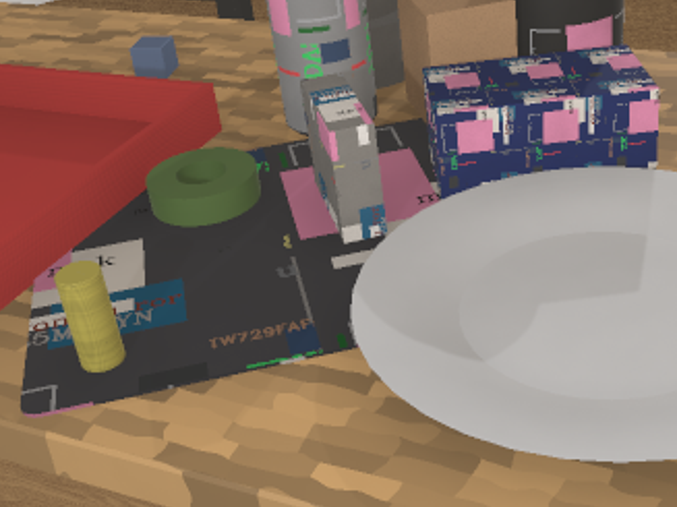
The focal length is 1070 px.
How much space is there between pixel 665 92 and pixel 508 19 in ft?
0.46

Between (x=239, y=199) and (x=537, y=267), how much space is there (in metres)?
0.20

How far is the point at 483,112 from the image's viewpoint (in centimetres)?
60.8

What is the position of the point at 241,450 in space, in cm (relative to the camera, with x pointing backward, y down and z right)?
(-48.0, 8.8, -4.3)

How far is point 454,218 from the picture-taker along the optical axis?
0.60m

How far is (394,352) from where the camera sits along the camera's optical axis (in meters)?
0.50

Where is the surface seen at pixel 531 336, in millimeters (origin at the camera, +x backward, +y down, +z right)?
(-513, 40, 94)

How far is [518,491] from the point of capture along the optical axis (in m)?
0.43

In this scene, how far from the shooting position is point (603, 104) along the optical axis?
0.61 metres

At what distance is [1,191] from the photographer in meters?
0.73

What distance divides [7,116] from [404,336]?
1.496 ft

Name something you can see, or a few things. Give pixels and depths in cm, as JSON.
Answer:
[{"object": "plate", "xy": [611, 313], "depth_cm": 52.0}, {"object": "block", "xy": [154, 56], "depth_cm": 86.7}, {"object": "can", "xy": [317, 19], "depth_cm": 69.2}]

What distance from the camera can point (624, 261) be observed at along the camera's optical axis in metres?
0.56

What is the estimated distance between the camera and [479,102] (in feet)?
2.02
